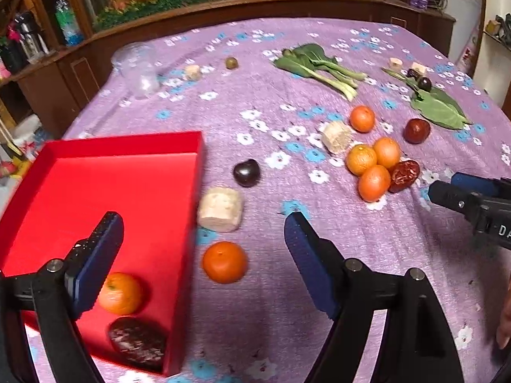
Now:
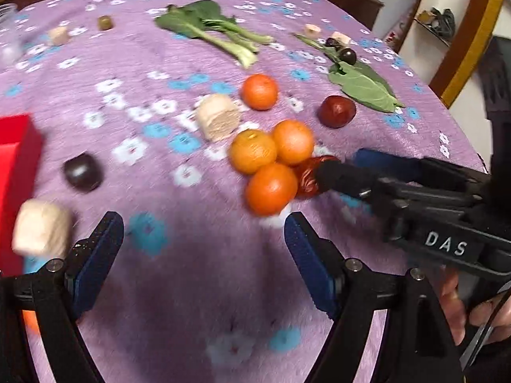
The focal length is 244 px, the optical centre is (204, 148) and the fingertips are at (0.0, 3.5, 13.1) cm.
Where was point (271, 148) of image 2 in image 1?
[373, 157]
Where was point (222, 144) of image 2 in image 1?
[340, 156]
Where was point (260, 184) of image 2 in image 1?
[366, 181]
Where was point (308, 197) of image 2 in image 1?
[397, 190]
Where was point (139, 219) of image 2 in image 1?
[289, 204]
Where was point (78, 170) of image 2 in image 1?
[245, 172]
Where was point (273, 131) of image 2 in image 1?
[373, 146]
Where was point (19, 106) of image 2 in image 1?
[174, 127]
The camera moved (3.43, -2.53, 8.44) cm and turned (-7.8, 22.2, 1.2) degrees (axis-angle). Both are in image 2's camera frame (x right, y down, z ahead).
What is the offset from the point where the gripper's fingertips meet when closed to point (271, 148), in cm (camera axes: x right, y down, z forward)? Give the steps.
Same point in image 1: (373, 157)
Lens distortion: significant, but it mostly cancels in the depth
Without the rotation = (373, 157) rotated by (7.8, -22.2, -1.2) degrees = (258, 122)
Parallax in y = 122 - 148 = -26 px
Pixels from centre = 122 - 148 = -26 px
Depth = (focal length · move down - pixels from centre · move ahead) / parallax = (244 · (-2.53) - (-26) · 8.44) / (-26) = (-617.32 - (-219.44)) / (-26) = -397.88 / (-26) = 15.3 cm
Right of the camera = (x - centre x) · depth / focal length = (271 - 204) · 15.3 / 244 = 4.2 cm
Down from the camera = (y - centre y) · depth / focal length = (148 - 148) · 15.3 / 244 = 0.0 cm
From the fingertips = (right, down, depth) - fingertips = (4.2, 0.0, 15.3) - (0.0, 3.5, 13.1) = (4.2, -3.5, 2.2) cm
If I closed now, would that point be between the fingertips? no
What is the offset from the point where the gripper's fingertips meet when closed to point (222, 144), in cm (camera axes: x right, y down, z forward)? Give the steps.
Same point in image 1: (340, 156)
Lens distortion: significant, but it mostly cancels in the depth
Without the rotation = (340, 156) rotated by (7.8, -22.2, -1.2) degrees = (234, 122)
Parallax in y = 122 - 144 = -22 px
Pixels from centre = 122 - 148 = -26 px
Depth = (focal length · move down - pixels from centre · move ahead) / parallax = (244 · (-2.53) - (-26) · 8.44) / (-22) = (-617.32 - (-219.44)) / (-22) = -397.88 / (-22) = 18.1 cm
Right of the camera = (x - centre x) · depth / focal length = (222 - 204) · 18.1 / 244 = 1.3 cm
Down from the camera = (y - centre y) · depth / focal length = (144 - 148) · 18.1 / 244 = -0.3 cm
From the fingertips = (right, down, depth) - fingertips = (1.3, -0.3, 18.1) - (0.0, 3.5, 13.1) = (1.3, -3.8, 5.0) cm
If I closed now, would that point be between the fingertips? no
